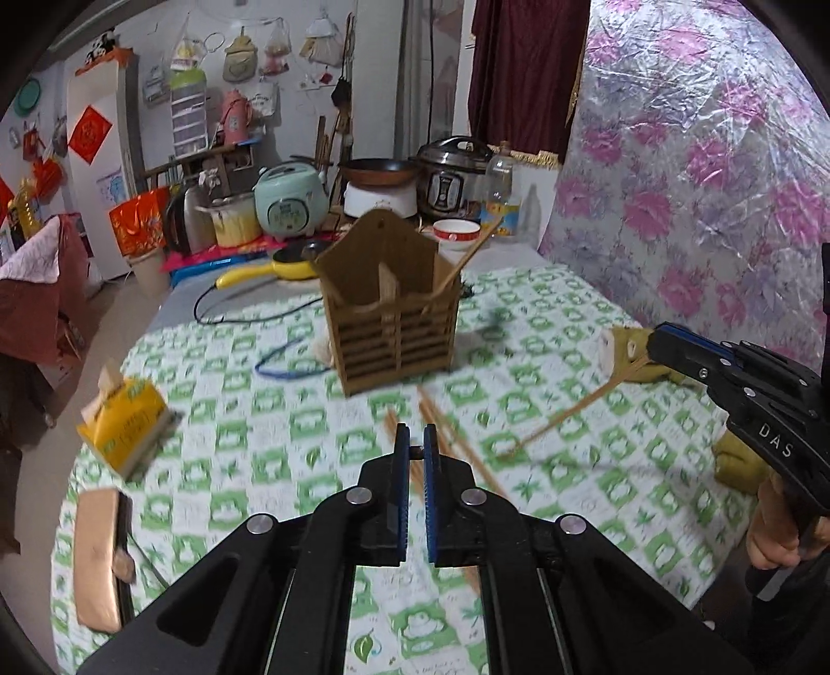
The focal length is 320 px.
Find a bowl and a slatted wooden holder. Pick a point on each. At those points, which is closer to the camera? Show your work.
Bowl: at (454, 233), depth ≈ 73.4 cm
Slatted wooden holder: at (390, 324), depth ≈ 33.7 cm
Comparison: 33.7 < 73.4
Answer: slatted wooden holder
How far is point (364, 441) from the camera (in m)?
0.320
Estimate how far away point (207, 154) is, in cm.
133.7
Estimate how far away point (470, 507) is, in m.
0.070
